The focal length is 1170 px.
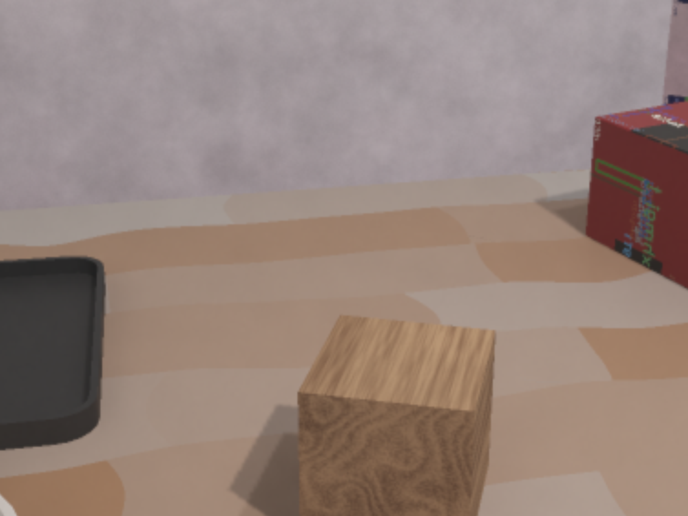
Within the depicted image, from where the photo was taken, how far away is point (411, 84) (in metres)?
0.905

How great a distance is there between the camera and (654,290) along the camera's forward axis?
1.737 ft

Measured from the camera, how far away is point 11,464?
1.333 ft

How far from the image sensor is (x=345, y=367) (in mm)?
358

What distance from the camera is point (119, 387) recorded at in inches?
17.83

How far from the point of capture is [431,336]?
376mm

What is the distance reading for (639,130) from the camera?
543mm

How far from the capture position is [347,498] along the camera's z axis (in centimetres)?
35.5

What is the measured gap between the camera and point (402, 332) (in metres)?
0.378
